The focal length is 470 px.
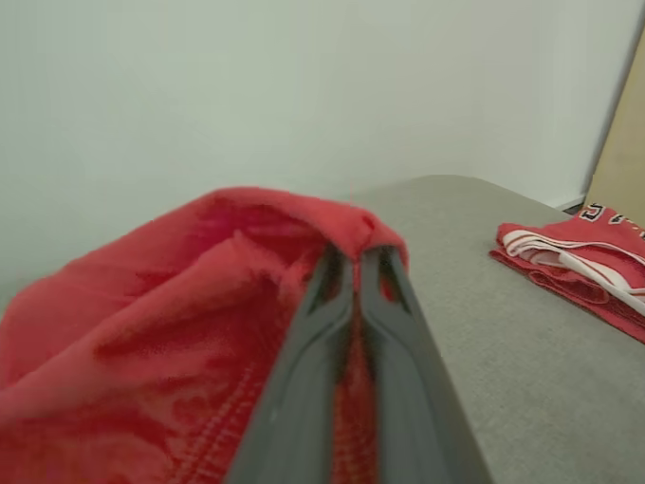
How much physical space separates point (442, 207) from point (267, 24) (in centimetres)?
27.4

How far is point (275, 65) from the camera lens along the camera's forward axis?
503mm

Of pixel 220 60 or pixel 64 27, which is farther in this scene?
pixel 220 60

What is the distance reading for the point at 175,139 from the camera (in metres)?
0.481

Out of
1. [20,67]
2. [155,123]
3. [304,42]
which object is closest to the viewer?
[20,67]

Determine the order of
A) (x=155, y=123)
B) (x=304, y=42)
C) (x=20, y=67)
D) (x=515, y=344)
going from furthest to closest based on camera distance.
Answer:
(x=304, y=42), (x=155, y=123), (x=20, y=67), (x=515, y=344)

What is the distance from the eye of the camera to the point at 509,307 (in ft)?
1.115

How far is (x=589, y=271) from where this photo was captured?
34.5cm

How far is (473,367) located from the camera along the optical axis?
28.1cm

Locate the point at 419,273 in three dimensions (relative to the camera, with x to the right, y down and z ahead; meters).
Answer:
(0.078, 0.025, 0.370)

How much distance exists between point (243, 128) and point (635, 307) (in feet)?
1.342

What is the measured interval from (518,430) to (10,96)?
17.68 inches

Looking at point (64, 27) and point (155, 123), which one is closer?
point (64, 27)

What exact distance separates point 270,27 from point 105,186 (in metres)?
0.235

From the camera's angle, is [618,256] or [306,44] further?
[306,44]

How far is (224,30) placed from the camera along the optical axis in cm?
45.1

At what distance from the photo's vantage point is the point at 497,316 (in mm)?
328

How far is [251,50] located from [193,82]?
70 millimetres

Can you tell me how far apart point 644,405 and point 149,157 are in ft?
1.509

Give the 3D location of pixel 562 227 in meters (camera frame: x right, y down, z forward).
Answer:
(0.236, -0.014, 0.443)

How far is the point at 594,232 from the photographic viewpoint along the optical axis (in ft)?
1.434

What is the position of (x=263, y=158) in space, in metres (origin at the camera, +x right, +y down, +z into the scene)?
(-0.070, -0.101, 0.549)

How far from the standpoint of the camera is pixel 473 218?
0.483 meters
